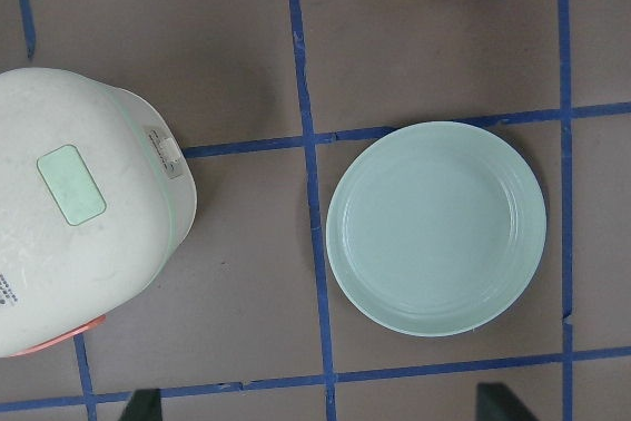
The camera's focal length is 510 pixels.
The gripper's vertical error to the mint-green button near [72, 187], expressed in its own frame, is 5.8 centimetres up.
